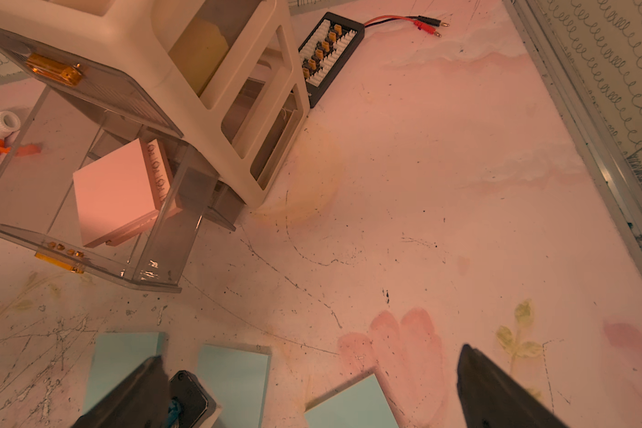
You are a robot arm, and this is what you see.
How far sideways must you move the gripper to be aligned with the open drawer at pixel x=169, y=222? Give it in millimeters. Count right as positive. -113
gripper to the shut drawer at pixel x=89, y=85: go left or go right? left
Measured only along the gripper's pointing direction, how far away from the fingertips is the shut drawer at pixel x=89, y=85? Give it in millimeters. 181
